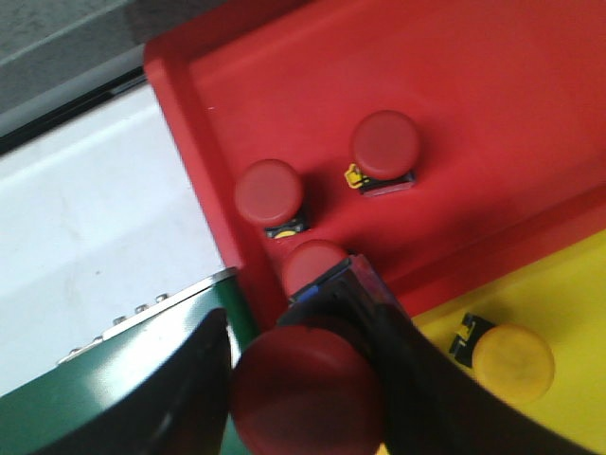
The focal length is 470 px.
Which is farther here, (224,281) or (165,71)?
(165,71)

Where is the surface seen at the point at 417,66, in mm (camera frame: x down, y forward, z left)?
(-107, 335, -84)

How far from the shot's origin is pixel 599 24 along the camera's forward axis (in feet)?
1.059

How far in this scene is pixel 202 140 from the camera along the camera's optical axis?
328 millimetres

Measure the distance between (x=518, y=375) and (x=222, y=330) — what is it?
18.8cm

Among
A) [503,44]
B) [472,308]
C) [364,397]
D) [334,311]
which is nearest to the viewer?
[364,397]

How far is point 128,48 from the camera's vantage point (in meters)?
0.306

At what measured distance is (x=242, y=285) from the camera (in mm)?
289

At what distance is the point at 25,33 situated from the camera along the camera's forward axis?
0.273 metres

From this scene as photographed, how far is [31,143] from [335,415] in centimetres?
36.3

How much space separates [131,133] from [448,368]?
32.9cm

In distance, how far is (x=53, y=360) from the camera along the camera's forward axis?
0.341 metres

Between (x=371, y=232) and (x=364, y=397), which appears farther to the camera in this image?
(x=371, y=232)

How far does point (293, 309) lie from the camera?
136mm

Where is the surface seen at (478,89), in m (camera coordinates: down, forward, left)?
(-0.088, 0.327, -0.124)

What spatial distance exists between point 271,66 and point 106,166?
14.6 cm

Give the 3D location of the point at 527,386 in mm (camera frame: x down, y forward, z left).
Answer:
(83, 229, -111)

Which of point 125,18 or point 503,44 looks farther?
point 503,44

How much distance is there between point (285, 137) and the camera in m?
0.340

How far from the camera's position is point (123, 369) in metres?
0.262

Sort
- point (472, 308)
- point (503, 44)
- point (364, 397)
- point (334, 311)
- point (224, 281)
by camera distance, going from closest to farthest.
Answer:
point (364, 397)
point (334, 311)
point (224, 281)
point (472, 308)
point (503, 44)

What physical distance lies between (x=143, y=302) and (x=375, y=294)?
9.70 inches

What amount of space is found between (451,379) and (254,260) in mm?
238
